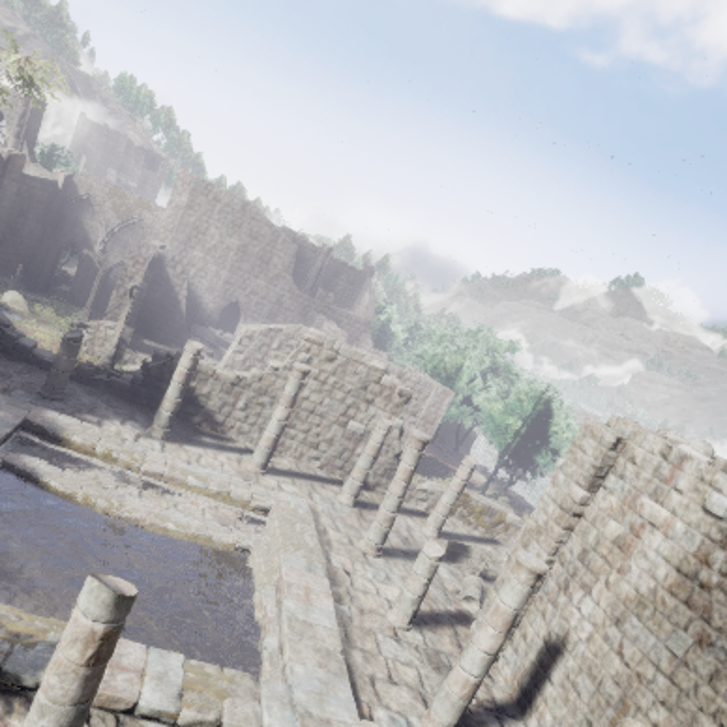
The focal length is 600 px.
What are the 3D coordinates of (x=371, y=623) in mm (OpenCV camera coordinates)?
(190, 6286, 13832)

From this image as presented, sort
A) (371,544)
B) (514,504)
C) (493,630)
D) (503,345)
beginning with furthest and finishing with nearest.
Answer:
(503,345) → (514,504) → (371,544) → (493,630)

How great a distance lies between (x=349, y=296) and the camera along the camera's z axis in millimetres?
64410

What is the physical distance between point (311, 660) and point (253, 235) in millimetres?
44937

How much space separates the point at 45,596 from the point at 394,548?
450 inches

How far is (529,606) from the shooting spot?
47.6 ft

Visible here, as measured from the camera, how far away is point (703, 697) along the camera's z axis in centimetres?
982

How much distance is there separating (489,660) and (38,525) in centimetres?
950

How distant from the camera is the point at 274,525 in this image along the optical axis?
16.1 m

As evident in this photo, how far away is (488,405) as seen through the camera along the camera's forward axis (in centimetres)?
4165

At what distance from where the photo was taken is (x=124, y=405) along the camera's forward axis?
20.6 m

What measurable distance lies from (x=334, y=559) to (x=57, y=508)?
7241 millimetres

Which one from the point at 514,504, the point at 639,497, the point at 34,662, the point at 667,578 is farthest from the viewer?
the point at 514,504

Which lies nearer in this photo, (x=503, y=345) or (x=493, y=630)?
(x=493, y=630)

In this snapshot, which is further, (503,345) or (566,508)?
(503,345)

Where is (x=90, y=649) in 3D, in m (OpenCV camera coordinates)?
(-2.63, 2.76, 5.39)

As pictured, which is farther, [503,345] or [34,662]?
[503,345]

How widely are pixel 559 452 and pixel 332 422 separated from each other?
27.7 m

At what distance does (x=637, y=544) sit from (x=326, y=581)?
22.9 feet

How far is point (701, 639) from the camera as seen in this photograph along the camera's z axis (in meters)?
10.3

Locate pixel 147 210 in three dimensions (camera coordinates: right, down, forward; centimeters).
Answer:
(-1756, -1200, 4924)

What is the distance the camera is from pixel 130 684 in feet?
27.0

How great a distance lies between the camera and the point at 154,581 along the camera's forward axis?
1197 cm
